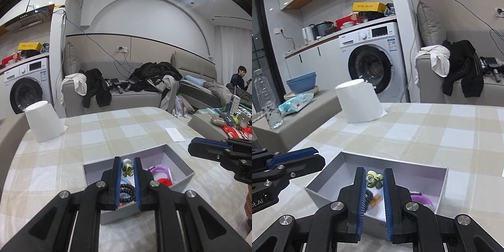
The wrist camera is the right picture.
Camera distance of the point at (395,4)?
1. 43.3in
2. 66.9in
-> 1
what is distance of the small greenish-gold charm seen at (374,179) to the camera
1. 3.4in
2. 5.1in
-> 2
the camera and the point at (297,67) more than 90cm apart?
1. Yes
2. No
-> 1
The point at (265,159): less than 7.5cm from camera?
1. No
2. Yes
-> 1
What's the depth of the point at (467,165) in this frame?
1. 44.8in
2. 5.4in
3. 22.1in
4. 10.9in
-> 4
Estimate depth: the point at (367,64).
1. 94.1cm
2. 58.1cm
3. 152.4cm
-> 3
